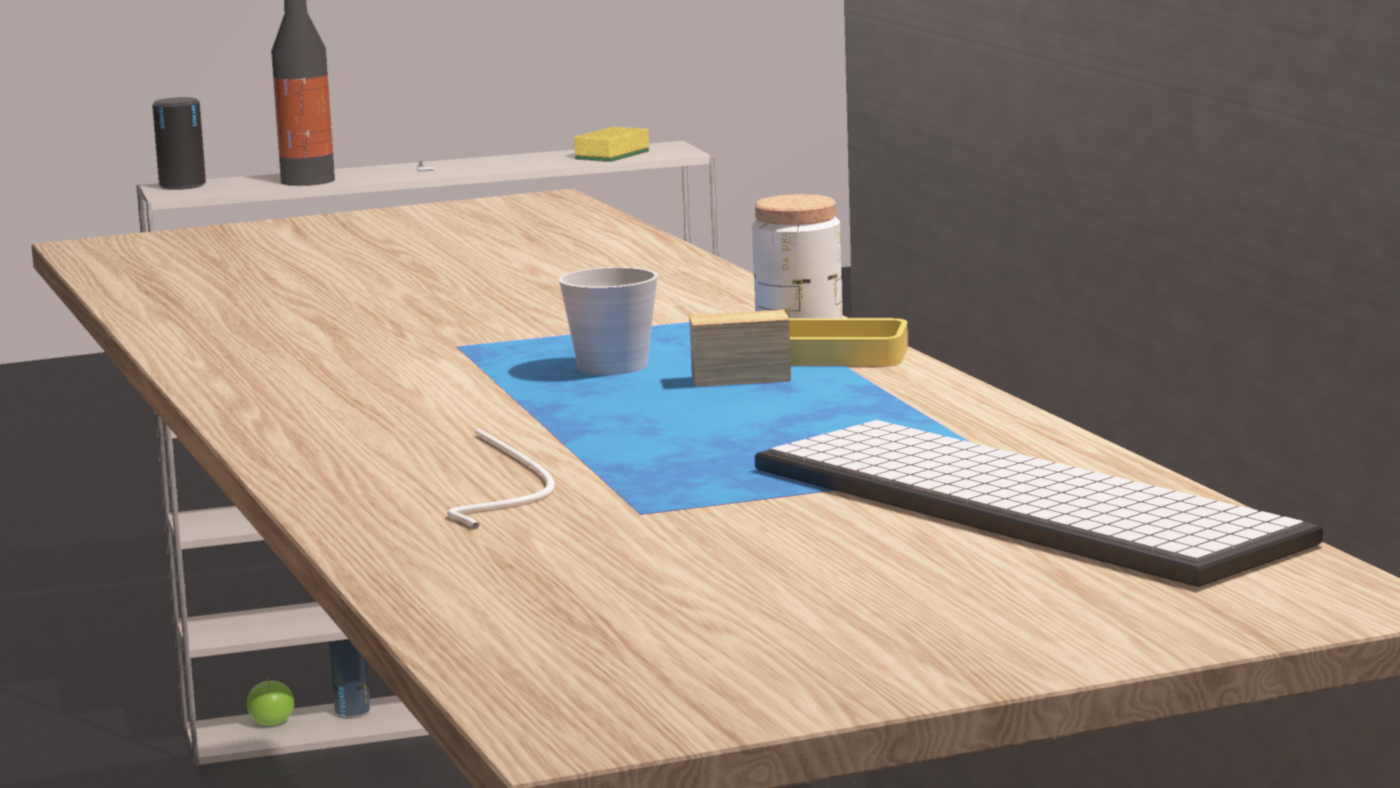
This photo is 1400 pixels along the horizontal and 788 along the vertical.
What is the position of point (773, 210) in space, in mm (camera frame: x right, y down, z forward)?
(66, -164, 2622)

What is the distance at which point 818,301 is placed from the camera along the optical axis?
2.636m

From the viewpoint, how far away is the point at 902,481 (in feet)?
6.960

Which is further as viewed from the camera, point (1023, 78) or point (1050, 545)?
point (1023, 78)

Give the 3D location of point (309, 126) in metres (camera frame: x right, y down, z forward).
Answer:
(-0.542, -0.371, 4.061)

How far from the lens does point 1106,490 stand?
6.832ft

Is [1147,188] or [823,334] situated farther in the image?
[1147,188]

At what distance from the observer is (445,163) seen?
422.2 centimetres

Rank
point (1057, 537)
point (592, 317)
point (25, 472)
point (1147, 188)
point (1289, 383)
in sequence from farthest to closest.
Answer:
point (25, 472) > point (1147, 188) > point (1289, 383) > point (592, 317) > point (1057, 537)

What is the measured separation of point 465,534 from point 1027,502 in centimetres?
40.0

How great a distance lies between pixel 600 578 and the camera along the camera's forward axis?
1982 millimetres

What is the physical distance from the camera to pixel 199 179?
13.435ft

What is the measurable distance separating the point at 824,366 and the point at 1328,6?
1.784 feet

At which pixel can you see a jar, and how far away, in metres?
(797, 257), 2.622 metres

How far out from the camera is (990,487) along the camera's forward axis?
6.881 feet

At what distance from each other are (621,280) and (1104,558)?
74.7 cm

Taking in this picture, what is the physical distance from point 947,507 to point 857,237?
5.121 ft

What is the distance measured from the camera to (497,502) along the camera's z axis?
215.3 cm
